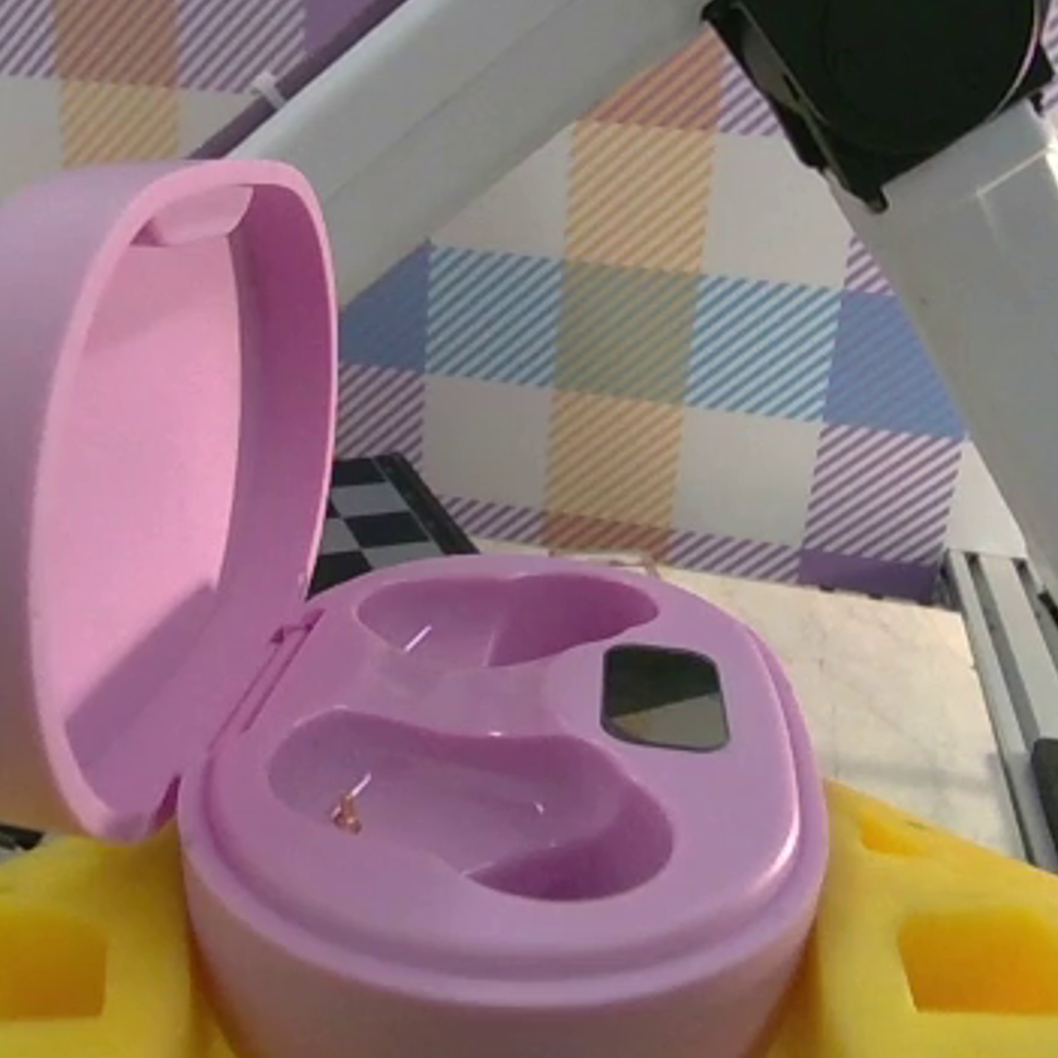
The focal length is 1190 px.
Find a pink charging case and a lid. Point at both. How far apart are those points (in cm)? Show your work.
Pink charging case: pixel (492, 806), depth ≈ 7.2 cm
Lid: pixel (116, 411), depth ≈ 7.8 cm
Offset across the image ≈ 3.5 cm
Depth offset = 7.8 - 7.2 = 0.6 cm
Total distance = √(offset across the image² + depth offset²) = √(3.5² + 0.6²) = 3.6 cm
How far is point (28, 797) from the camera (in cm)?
6.4
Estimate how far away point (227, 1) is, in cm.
75.2
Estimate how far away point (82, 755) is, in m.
0.075
